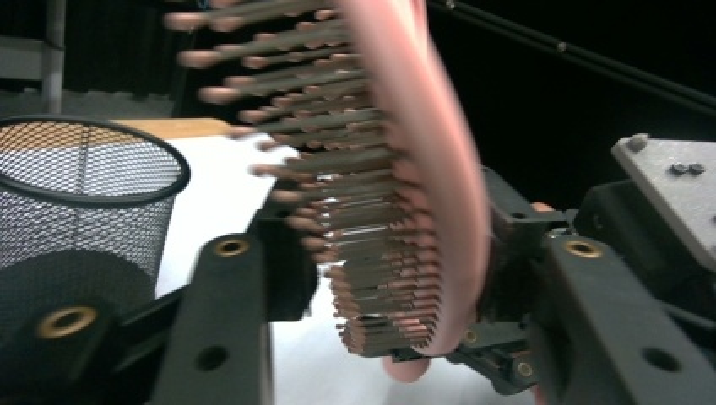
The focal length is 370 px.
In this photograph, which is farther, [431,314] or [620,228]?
[620,228]

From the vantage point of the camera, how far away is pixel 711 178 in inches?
5.22

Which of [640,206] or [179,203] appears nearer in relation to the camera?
[640,206]

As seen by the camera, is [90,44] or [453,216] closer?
[453,216]

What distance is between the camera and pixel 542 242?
8.1cm

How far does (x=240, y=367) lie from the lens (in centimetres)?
4.9

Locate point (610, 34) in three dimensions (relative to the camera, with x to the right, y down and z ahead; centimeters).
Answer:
(63.7, -42.5, 91.6)

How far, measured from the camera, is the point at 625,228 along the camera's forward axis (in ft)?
0.461

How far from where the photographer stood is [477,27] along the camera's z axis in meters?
1.047

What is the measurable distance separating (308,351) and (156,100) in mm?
2513

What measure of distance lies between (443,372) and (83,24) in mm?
2346

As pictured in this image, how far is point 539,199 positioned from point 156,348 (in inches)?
44.64

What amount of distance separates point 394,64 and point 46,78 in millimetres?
1888

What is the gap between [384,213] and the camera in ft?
0.264

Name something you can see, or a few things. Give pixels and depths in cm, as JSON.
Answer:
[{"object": "bristles", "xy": [338, 194], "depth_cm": 8.0}]

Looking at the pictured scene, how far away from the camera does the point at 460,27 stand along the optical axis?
1068 millimetres

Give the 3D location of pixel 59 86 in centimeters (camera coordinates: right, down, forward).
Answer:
(-118.9, -46.3, 145.0)

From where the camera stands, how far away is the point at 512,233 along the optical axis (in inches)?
3.21
